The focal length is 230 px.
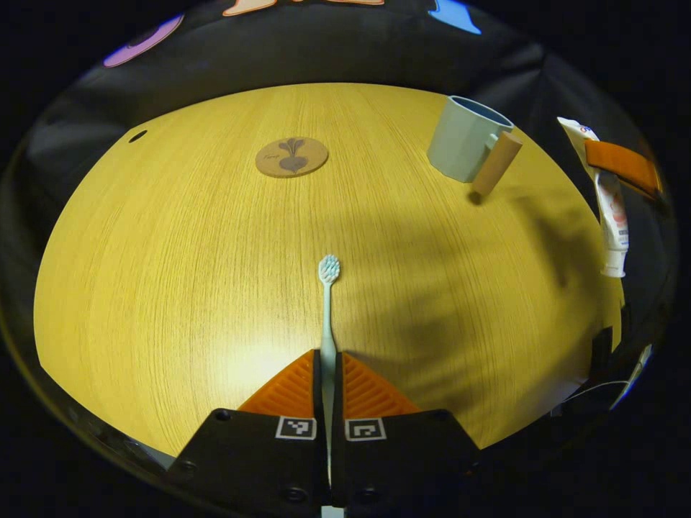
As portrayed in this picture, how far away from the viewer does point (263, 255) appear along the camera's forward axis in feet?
0.591

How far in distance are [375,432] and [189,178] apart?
319mm

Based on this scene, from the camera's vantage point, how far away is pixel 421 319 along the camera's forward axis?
0.163 meters

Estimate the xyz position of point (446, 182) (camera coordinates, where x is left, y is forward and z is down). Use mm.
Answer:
(-122, 243, -104)

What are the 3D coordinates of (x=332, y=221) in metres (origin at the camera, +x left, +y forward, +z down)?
(0.012, 0.202, -0.038)

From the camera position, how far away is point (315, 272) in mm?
176

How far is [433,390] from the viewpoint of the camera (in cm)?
13.6

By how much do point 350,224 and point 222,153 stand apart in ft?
0.706

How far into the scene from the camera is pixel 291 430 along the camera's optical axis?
5.8 centimetres

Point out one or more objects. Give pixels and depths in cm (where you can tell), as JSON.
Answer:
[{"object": "round cork coaster", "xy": [291, 157], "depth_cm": 24.1}, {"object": "pale green cup", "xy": [463, 139], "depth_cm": 18.9}, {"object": "wooden desktop", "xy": [174, 273], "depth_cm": 16.4}, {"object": "lifted toothpaste tube", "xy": [611, 208]}, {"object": "pale blue toothbrush", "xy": [328, 301], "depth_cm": 16.3}]

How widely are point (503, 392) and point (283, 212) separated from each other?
276 millimetres

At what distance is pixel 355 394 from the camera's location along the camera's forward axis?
3.67 inches

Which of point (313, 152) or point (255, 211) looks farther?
point (313, 152)

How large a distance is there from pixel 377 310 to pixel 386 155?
0.705 ft

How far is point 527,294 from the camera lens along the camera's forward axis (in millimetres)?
180

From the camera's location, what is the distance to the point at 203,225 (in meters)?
0.191

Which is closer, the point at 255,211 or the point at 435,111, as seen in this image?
the point at 255,211

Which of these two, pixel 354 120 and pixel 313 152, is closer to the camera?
pixel 313 152
